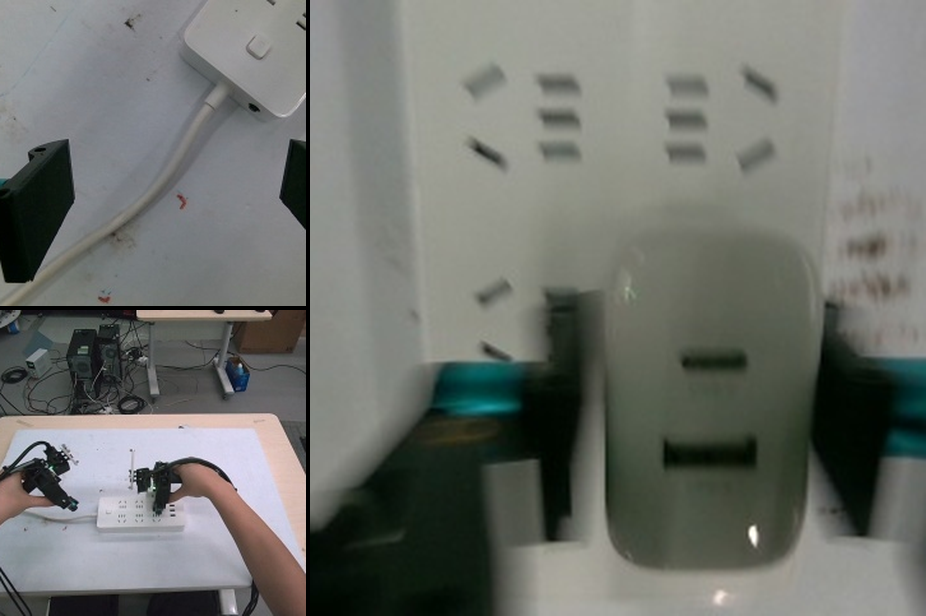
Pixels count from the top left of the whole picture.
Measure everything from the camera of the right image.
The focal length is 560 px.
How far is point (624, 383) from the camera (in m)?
0.088
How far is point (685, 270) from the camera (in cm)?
8.6
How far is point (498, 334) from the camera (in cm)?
11.8
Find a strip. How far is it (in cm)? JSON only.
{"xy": [488, 152], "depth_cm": 11.0}
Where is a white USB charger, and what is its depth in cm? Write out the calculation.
Pixel: (711, 399)
Opposite edges: (606, 396), (811, 396)
Size in pixels = 811 - 606 = 205 px
Actual size: about 3.2 cm
Distance from the camera = focal length * actual size / size in pixels = 560 * 3.2 / 205 = 8.7 cm
